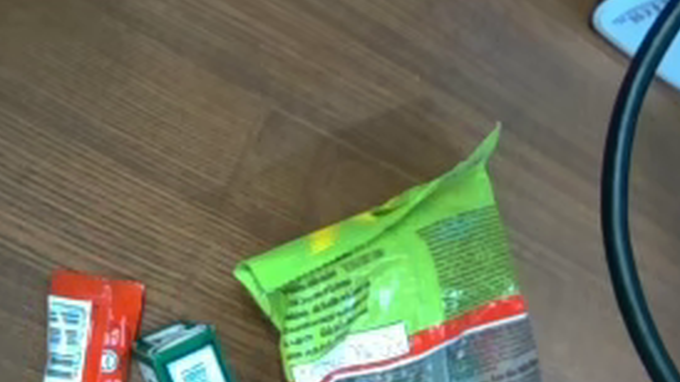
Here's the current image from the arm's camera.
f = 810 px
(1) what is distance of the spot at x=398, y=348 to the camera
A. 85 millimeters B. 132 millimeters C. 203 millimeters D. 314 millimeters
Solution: D.
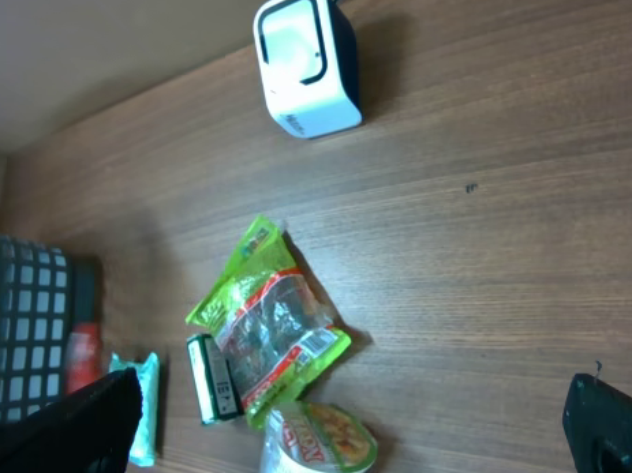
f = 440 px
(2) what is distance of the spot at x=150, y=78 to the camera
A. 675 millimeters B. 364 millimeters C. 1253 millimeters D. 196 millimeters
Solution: A.
